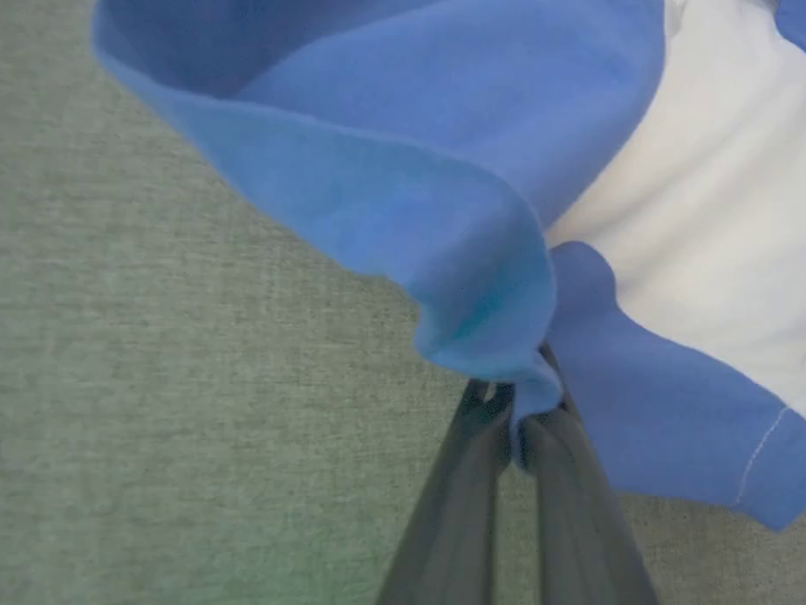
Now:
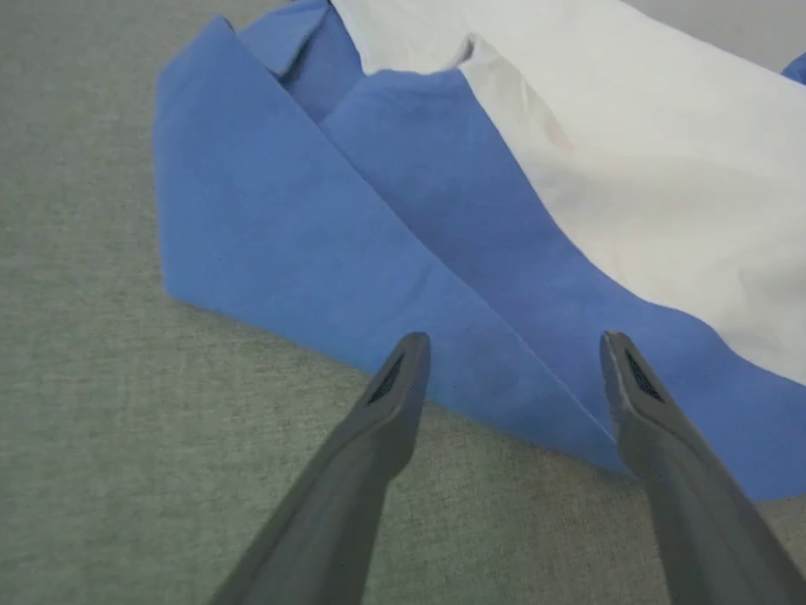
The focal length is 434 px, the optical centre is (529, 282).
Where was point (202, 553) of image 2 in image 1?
[342, 447]
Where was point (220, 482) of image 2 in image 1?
[360, 382]
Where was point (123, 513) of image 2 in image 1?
[270, 398]
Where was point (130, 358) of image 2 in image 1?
[278, 249]
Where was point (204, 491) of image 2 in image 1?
[345, 389]
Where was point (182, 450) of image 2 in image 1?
[326, 346]
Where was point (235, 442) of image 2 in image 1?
[375, 346]
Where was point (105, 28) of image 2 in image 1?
out of view
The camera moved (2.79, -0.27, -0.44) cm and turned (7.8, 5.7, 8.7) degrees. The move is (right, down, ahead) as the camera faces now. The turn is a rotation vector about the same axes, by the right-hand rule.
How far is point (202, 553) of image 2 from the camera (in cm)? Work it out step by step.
Same point in image 1: (342, 447)
Lens distortion: too large to triangulate
Estimated depth ≈ 9.5 cm
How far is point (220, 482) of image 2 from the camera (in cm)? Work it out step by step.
Same point in image 1: (360, 382)
Lens distortion: small
With the camera's turn undone = (360, 382) rotated by (-7.8, -5.7, -8.7) degrees = (322, 483)
Shift in x = 322 - 220 = 102 px
Pixels from centre = 322 - 529 = -207 px
Depth = (focal length * move right - pixels from centre * move ahead) / shift = (434 * 2.79 - (-207) * (-0.44)) / 102 = (1210.86 - 91.08) / 102 = 1119.78 / 102 = 11.0 cm
